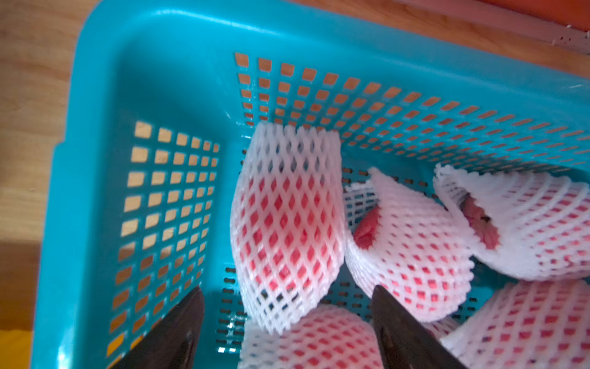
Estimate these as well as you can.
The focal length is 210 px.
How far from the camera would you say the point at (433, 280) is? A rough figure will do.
12 cm
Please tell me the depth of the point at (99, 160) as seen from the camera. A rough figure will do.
8 cm
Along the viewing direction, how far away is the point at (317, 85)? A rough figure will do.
10 cm
